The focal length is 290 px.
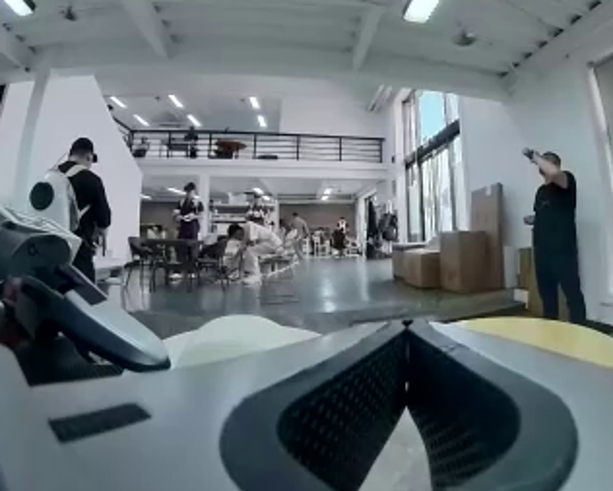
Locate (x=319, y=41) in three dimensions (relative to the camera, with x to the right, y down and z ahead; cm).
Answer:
(0.7, -186.3, 236.9)

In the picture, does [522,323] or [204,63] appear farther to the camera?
[204,63]

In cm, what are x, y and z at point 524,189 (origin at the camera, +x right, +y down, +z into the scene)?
(229.1, -53.5, 250.0)

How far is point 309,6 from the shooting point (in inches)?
74.83

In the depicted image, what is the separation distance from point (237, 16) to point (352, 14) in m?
0.971

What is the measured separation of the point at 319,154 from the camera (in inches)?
200.18

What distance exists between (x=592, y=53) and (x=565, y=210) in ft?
4.910

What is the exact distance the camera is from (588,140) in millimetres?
1572

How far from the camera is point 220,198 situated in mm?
5535

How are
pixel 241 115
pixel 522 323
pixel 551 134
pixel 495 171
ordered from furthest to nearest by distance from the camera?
pixel 241 115 → pixel 495 171 → pixel 551 134 → pixel 522 323

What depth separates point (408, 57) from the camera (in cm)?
247.1

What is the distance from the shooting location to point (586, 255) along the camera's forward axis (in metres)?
1.770

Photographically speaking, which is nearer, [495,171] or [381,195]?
[495,171]

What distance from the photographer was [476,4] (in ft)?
4.933

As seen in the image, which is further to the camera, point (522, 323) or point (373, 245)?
point (373, 245)

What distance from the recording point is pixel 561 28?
1.440 metres

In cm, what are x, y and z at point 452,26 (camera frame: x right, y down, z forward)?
(113.8, -186.5, 182.8)

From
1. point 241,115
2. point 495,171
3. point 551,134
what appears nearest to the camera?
point 551,134

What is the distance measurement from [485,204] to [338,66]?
7.512 feet

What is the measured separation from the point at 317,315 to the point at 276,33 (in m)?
2.600

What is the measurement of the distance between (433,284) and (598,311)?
6.113 feet

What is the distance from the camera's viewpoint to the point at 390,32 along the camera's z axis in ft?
6.854

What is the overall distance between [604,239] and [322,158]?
439.6cm
